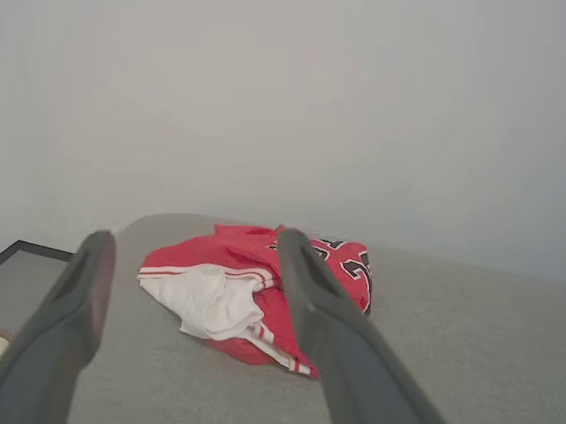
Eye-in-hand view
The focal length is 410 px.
<question>Could you check which is nearer to the camera, the spot at pixel column 397, row 21 or the garment @ column 210, row 289?
a. the garment @ column 210, row 289 b. the spot at pixel column 397, row 21</question>
<answer>a</answer>
<question>the spot at pixel column 229, row 242 or the spot at pixel column 17, row 60 nearer to camera
a. the spot at pixel column 229, row 242 b. the spot at pixel column 17, row 60</question>
<answer>a</answer>
<question>In this image, is the spot at pixel column 267, row 85 over 56 cm away from the camera?
a. No b. Yes</question>
<answer>b</answer>
<question>Depth estimate for the spot at pixel column 114, row 371, please.
a. 60.6 cm b. 103.2 cm c. 35.6 cm</question>
<answer>c</answer>
